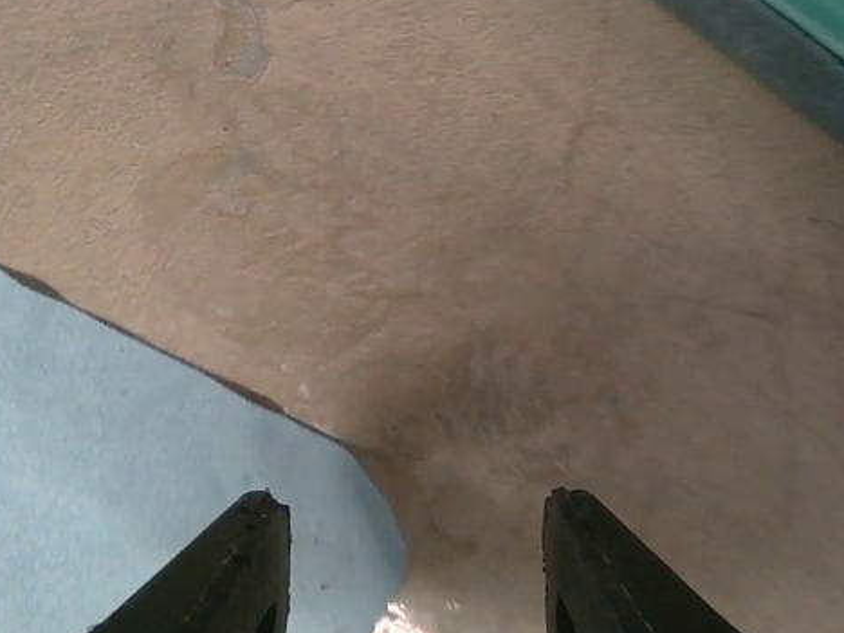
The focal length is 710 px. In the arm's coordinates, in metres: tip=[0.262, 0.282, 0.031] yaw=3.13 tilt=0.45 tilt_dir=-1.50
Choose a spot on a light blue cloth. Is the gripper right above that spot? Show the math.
Light blue cloth: at (29, 458)
Going straight down, the gripper lands at: (423, 490)
Offset right in the picture ≈ -0.067 m
Offset up in the picture ≈ 0.004 m
Picture right, in the arm's axes = (cos(yaw), sin(yaw)) = (cos(3.13), sin(3.13)) = (-1.000, 0.012)
Picture up, in the arm's axes = (-sin(yaw), cos(yaw)) = (-0.012, -1.000)
Move = offset right × picture right + offset up × picture up = -0.067 × (-1.000, 0.012) + 0.004 × (-0.012, -1.000) = (0.067, -0.005) m
Target = tip + move = (0.262, 0.282) + (0.067, -0.005) = (0.329, 0.277) m
Length of the move = √(0.067² + (-0.005)²) = 0.067 m
Lined up (within 0.02 m)? 0.067 ≥ 0.02, so no
